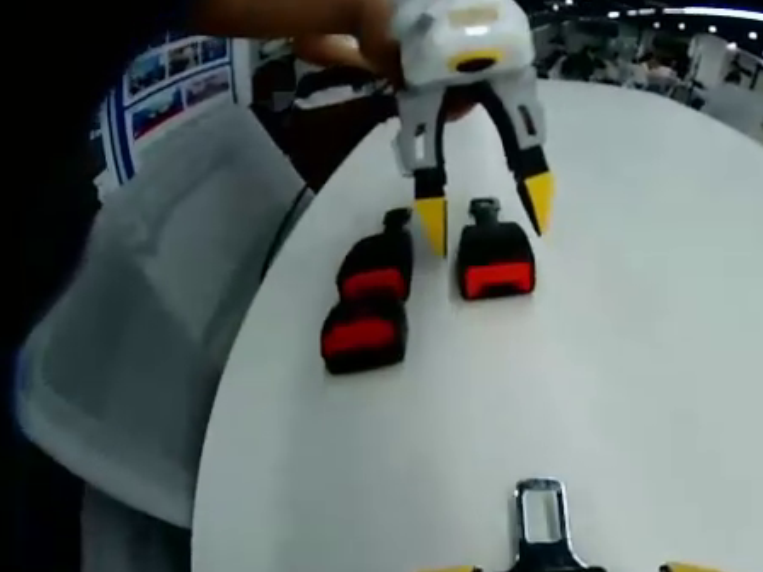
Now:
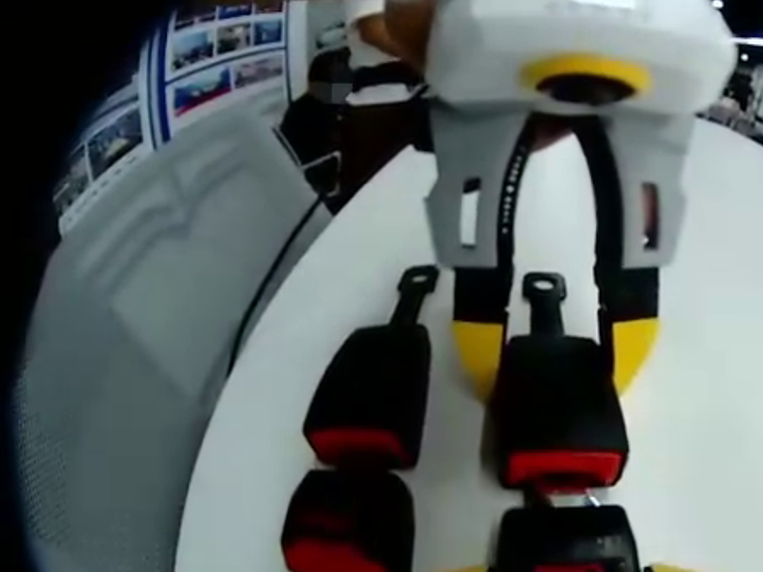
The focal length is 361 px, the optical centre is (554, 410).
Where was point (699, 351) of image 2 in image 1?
[597, 234]
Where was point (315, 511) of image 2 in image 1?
[349, 310]
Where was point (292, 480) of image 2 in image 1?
[319, 331]
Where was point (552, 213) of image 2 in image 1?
[490, 169]
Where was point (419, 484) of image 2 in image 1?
[411, 311]
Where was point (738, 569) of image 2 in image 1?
[632, 342]
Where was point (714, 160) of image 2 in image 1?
[634, 121]
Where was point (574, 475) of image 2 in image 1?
[508, 285]
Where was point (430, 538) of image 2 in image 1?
[419, 336]
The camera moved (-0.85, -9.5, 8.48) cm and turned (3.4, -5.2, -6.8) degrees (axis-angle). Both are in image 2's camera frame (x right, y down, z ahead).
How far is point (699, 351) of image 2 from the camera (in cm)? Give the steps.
Match in image 1: (597, 234)
Lens distortion: too large to triangulate
Depth ≈ 21.1 cm
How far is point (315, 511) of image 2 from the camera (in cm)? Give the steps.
Match in image 1: (349, 310)
Lens distortion: too large to triangulate
Depth ≈ 10.5 cm
